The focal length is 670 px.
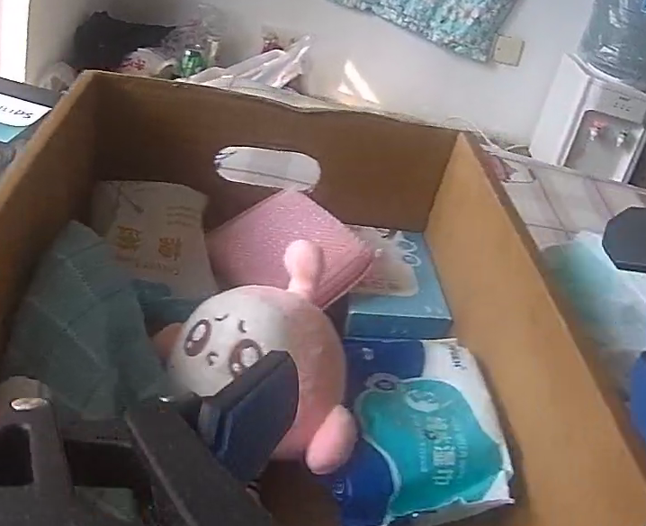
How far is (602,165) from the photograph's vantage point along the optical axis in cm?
187.7

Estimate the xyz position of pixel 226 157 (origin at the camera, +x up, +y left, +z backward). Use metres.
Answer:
(0.078, 0.074, -0.502)

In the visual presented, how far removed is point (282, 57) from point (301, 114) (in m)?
1.367

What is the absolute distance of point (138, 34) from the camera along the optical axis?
187.4 cm

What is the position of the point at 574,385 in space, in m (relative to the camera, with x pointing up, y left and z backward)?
(-0.058, -0.112, -0.287)

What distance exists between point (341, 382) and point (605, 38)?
1736 mm

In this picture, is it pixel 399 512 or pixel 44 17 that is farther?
pixel 44 17

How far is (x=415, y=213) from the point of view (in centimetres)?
52.8

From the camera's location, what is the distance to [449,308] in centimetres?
45.3

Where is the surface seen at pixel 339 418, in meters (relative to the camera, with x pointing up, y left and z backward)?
(-0.075, -0.006, -0.320)

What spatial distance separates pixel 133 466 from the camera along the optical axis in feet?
0.314

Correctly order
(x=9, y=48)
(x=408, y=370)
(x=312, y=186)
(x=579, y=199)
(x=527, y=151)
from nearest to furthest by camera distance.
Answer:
(x=408, y=370) → (x=312, y=186) → (x=579, y=199) → (x=9, y=48) → (x=527, y=151)

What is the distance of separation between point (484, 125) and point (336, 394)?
1928mm

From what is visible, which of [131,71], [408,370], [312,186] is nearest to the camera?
[408,370]

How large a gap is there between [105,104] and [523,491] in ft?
1.238

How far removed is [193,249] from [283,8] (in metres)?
1.707

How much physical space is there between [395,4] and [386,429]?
5.974 ft

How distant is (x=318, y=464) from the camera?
307 mm

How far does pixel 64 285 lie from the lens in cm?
33.8

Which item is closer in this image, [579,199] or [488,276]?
[488,276]

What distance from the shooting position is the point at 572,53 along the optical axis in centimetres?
193.2

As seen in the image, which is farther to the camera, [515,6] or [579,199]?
[515,6]

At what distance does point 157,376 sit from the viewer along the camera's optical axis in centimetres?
34.8
